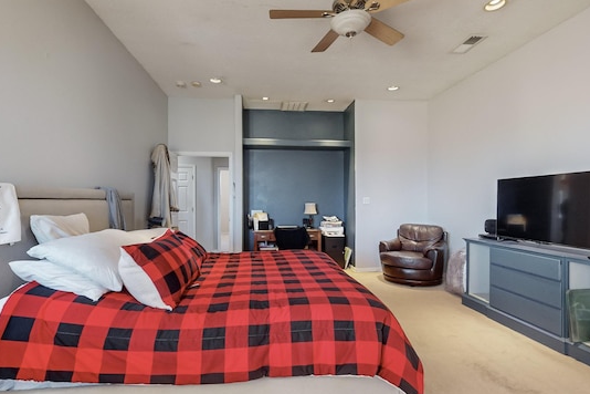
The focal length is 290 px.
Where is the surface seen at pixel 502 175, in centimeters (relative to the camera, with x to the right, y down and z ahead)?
(249, -26, 346)

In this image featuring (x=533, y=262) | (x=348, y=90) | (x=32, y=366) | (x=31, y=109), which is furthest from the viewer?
(x=348, y=90)

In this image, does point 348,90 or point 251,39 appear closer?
point 251,39

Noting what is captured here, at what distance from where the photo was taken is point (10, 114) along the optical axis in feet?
5.52

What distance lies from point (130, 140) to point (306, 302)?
9.56ft

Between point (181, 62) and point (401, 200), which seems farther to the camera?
point (401, 200)

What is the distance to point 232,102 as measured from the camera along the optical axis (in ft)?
15.8

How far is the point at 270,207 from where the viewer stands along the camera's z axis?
18.0ft

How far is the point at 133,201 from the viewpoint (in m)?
3.21

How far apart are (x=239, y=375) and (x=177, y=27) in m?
3.00

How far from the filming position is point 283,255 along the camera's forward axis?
2.78 metres

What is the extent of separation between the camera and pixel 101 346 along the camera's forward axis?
1290 mm

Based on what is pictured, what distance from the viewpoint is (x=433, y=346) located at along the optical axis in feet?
7.95

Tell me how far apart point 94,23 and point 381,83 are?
3475 millimetres

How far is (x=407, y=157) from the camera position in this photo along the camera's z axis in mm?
5007

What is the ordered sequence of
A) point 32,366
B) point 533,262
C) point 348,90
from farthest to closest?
point 348,90 > point 533,262 > point 32,366

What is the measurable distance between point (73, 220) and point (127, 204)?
1.18 metres

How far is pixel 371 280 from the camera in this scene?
436cm

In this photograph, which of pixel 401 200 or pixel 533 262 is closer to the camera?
pixel 533 262

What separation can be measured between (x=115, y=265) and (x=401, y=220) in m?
4.44

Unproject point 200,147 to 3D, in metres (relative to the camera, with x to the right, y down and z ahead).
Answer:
(-1.57, -0.81, 4.75)

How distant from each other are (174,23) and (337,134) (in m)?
3.51

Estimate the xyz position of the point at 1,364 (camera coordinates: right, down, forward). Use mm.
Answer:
(-1286, 734, 1240)
